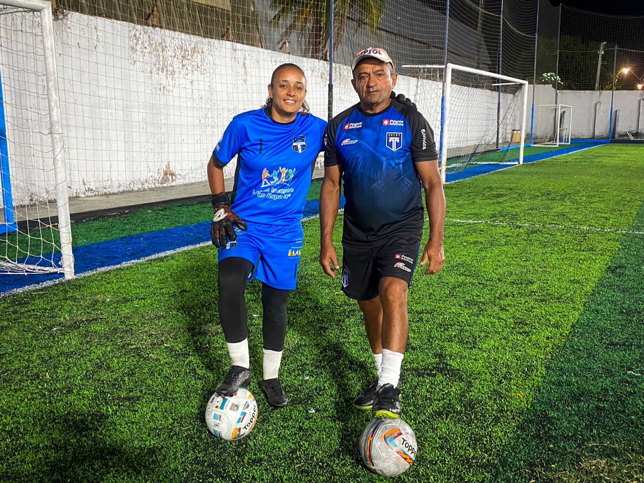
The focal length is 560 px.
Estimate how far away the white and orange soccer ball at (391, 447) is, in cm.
231.6
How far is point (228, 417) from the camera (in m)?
2.633
